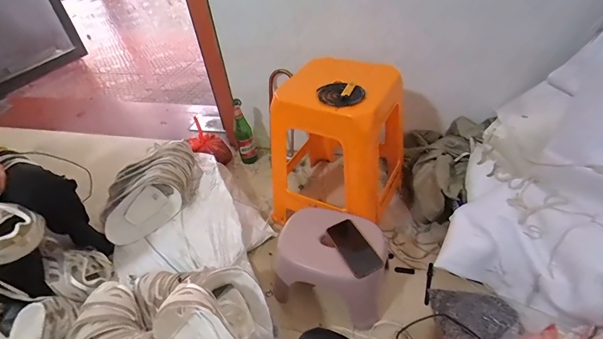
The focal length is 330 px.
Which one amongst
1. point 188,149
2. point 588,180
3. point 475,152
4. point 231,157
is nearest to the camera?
point 588,180

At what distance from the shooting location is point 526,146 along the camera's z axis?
0.97 metres

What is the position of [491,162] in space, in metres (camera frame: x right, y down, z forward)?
(0.615, -0.024, 1.058)

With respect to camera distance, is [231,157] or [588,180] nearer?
[588,180]

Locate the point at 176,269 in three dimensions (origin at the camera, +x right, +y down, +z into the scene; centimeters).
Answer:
(-38.4, 30.7, 100.0)

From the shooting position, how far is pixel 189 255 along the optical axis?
1.01 metres

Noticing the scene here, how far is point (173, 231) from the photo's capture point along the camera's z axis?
1044mm

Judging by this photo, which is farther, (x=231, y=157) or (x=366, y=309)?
(x=231, y=157)

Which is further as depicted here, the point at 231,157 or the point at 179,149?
the point at 231,157

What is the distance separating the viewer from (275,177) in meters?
1.07

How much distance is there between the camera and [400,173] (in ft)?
3.84

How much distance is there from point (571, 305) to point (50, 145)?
74.18 inches

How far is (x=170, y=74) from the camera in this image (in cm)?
242.1

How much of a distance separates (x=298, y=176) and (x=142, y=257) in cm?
65.7

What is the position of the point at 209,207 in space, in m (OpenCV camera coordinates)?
(-0.309, 0.128, 1.101)

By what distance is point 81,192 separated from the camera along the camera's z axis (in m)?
1.23

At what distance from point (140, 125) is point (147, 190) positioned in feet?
2.99

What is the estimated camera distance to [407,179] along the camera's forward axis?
122.4cm

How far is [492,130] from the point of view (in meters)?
1.03

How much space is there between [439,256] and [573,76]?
0.68 metres

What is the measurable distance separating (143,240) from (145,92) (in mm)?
1543

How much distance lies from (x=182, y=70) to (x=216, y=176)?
1566 millimetres

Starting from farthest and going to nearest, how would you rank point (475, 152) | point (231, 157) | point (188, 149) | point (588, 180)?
point (231, 157)
point (188, 149)
point (475, 152)
point (588, 180)
